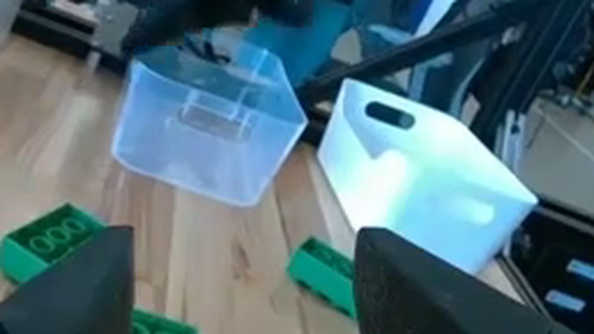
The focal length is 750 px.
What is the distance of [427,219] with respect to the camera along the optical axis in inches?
24.74

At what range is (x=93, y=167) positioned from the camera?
0.536 m

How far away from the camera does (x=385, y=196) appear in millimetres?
624

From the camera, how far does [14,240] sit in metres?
0.380

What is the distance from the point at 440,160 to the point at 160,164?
0.324 metres

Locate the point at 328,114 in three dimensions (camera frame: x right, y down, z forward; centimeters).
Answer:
(3.0, -5.7, 81.0)

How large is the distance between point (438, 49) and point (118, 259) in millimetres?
726

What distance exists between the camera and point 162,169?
0.563 metres

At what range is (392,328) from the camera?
9.6 cm

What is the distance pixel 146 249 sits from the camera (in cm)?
47.0

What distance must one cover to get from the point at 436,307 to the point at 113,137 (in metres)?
0.536

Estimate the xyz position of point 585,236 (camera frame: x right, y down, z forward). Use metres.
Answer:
(0.318, 0.076, 0.893)

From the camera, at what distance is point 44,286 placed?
79 mm

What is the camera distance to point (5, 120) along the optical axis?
1.758 feet

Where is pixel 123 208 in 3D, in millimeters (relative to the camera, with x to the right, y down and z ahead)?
(-121, 28, 504)

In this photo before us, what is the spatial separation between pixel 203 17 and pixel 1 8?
22.7 centimetres
